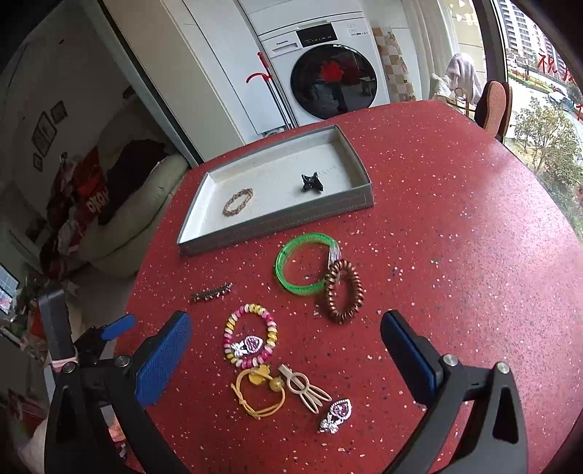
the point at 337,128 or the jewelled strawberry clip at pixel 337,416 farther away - The point at 337,128
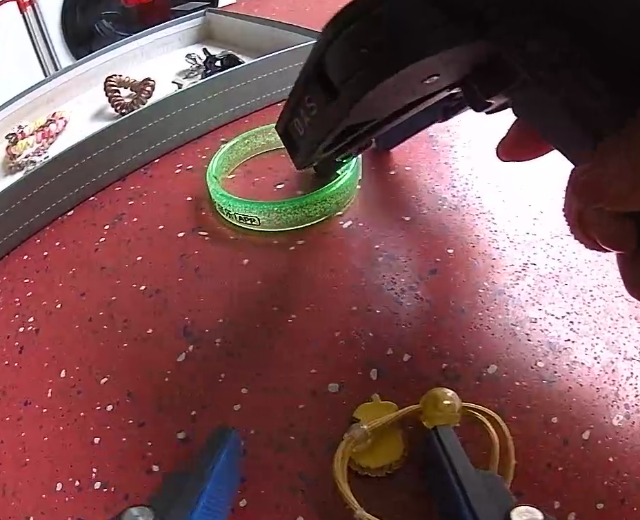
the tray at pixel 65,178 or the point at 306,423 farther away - The tray at pixel 65,178
